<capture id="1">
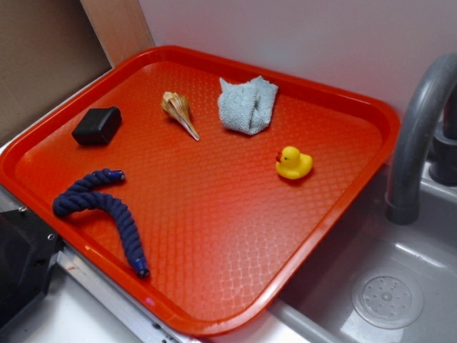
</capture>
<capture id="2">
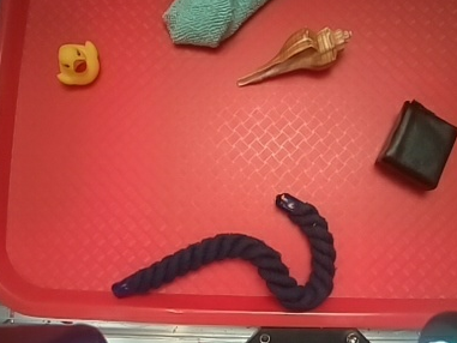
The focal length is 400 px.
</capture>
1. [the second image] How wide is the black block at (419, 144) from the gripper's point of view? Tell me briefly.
Best guess: 4.4 centimeters.
